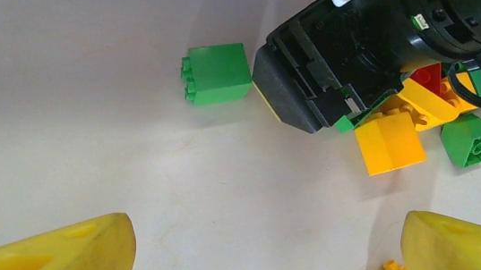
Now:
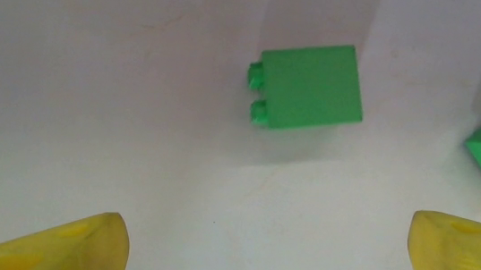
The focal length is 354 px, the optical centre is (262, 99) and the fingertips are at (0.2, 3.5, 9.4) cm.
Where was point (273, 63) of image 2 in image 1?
[196, 54]
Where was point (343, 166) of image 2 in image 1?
[243, 125]
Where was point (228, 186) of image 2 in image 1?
[168, 143]
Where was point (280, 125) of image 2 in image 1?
[201, 88]
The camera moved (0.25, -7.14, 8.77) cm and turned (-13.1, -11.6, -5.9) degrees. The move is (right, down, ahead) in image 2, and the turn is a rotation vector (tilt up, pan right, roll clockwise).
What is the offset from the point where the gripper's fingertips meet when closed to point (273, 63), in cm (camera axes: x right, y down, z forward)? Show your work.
In image 1: (196, 54)
Lens distortion: small
With the camera's turn undone = (196, 54) rotated by (13.1, 11.6, 5.9) degrees = (276, -34)
Parallax in y = -34 - 63 = -97 px
Pixels from centre = -34 - 99 = -133 px
Depth = (focal length * move down - pixels from centre * move ahead) / parallax = (354 * (-7.14) - (-133) * 8.77) / (-97) = (-2527.56 - (-1166.41)) / (-97) = -1361.15 / (-97) = 14.0 cm
Right of the camera = (x - centre x) * depth / focal length = (273 - 262) * 14.0 / 354 = 0.4 cm
Down from the camera = (y - centre y) * depth / focal length = (63 - 99) * 14.0 / 354 = -1.4 cm
Offset = (right, down, depth) - fingertips = (0.4, -1.4, 14.0) - (0.2, 3.5, 9.4) = (0.2, -4.9, 4.6) cm
Would closing now pinch that exact spot? no
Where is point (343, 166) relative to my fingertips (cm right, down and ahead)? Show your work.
In image 1: (243, 125)
Lens distortion: small
With the camera's turn undone = (243, 125) rotated by (13.1, 11.6, 5.9) degrees = (317, 45)
Parallax in y = 45 - 166 = -121 px
Pixels from centre = 45 - 99 = -54 px
Depth = (focal length * move down - pixels from centre * move ahead) / parallax = (354 * (-7.14) - (-54) * 8.77) / (-121) = (-2527.56 - (-473.58)) / (-121) = -2053.98 / (-121) = 17.0 cm
Right of the camera = (x - centre x) * depth / focal length = (343 - 262) * 17.0 / 354 = 3.9 cm
Down from the camera = (y - centre y) * depth / focal length = (166 - 99) * 17.0 / 354 = 3.2 cm
Offset = (right, down, depth) - fingertips = (3.9, 3.2, 17.0) - (0.2, 3.5, 9.4) = (3.7, -0.3, 7.6) cm
Would closing now pinch that exact spot? no
